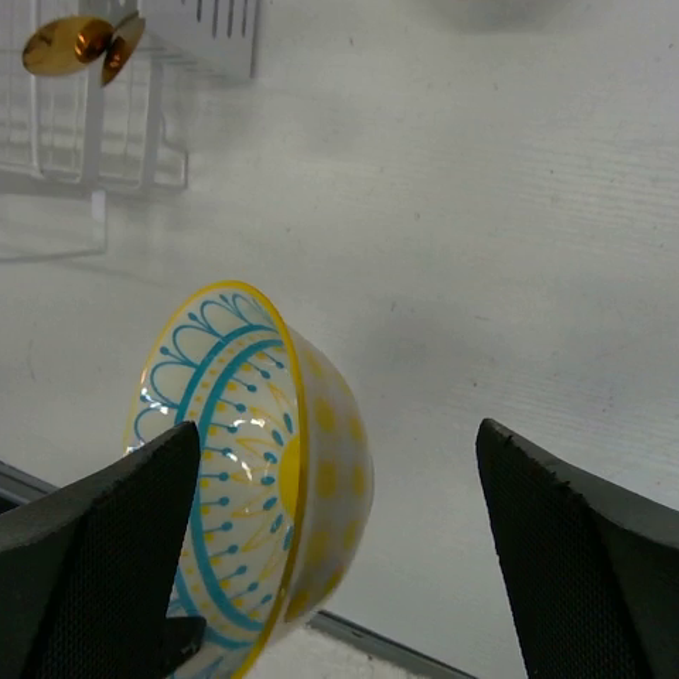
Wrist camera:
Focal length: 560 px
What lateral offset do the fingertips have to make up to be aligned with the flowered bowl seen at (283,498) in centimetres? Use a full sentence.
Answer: Centering the tool tip on the flowered bowl seen at (283,498) calls for a sideways translation of 2.0 cm left.
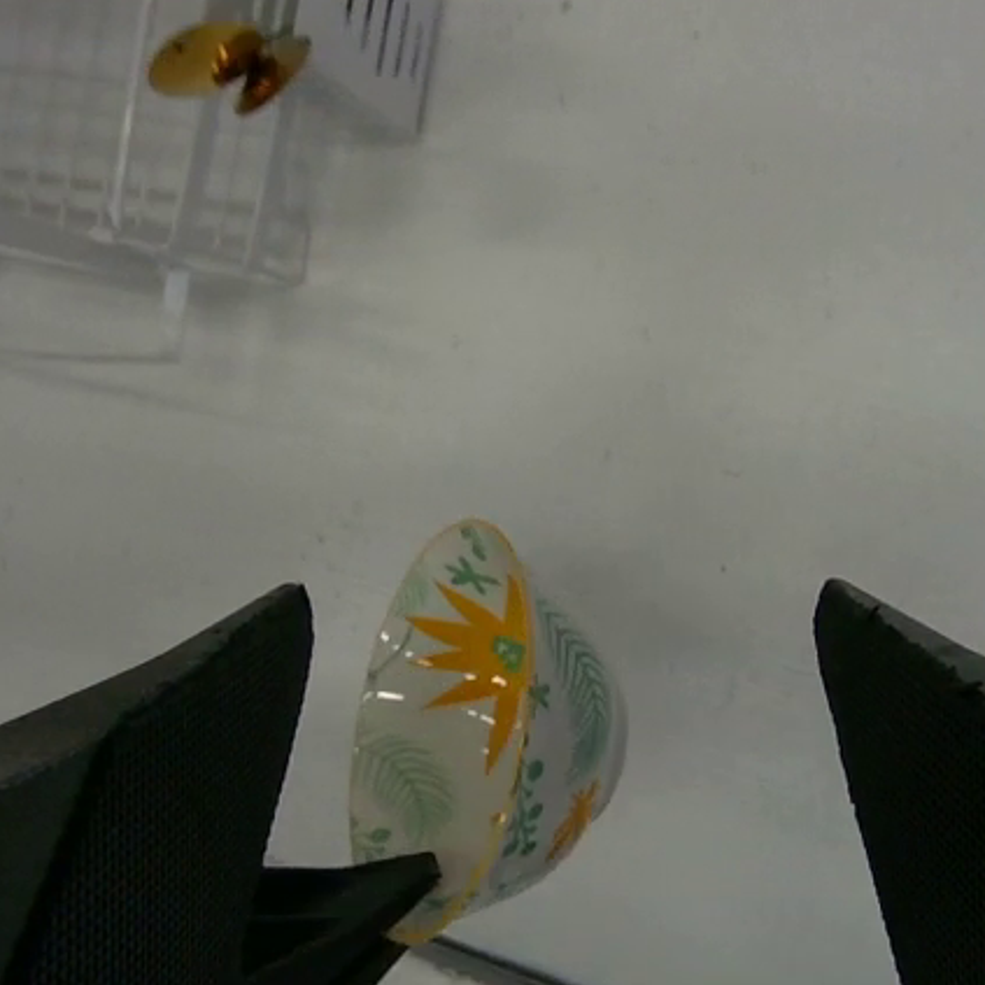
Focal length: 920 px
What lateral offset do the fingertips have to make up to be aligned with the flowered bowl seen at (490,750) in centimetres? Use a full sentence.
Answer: Centering the tool tip on the flowered bowl seen at (490,750) calls for a sideways translation of 2.7 cm left.
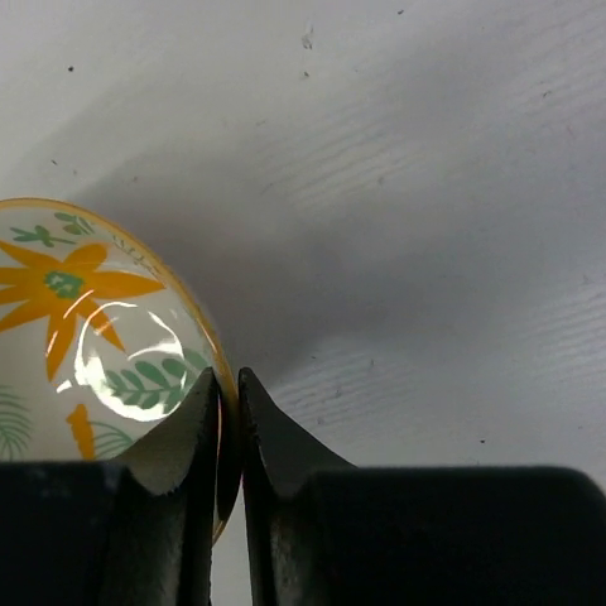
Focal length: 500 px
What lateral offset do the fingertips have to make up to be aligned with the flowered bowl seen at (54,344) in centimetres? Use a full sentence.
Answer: Centering the tool tip on the flowered bowl seen at (54,344) calls for a sideways translation of 6.7 cm left.
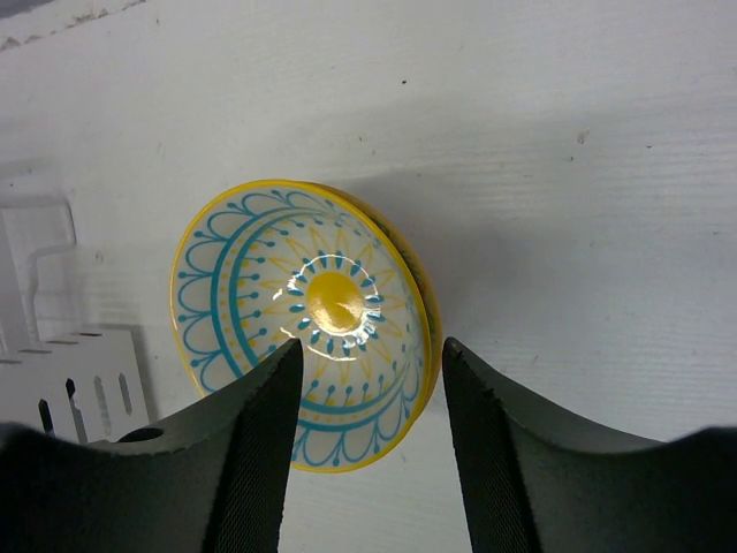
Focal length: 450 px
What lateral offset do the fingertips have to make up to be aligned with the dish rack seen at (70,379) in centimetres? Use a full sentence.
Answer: Centering the tool tip on the dish rack seen at (70,379) calls for a sideways translation of 17.9 cm left.
